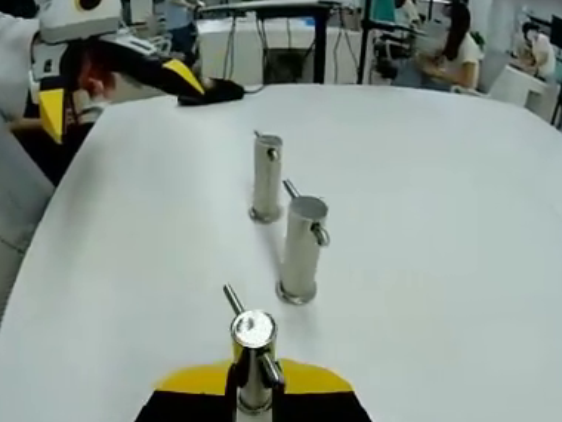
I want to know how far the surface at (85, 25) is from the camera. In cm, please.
About 20.6 cm from the camera.
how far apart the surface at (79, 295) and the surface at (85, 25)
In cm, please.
Somewhere around 23.3 cm.
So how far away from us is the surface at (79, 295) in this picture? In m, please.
Its depth is about 0.171 m.
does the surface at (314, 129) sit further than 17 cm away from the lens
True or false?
true
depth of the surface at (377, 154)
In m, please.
The depth is 0.352 m.
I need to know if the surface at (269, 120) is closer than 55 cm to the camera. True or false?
true
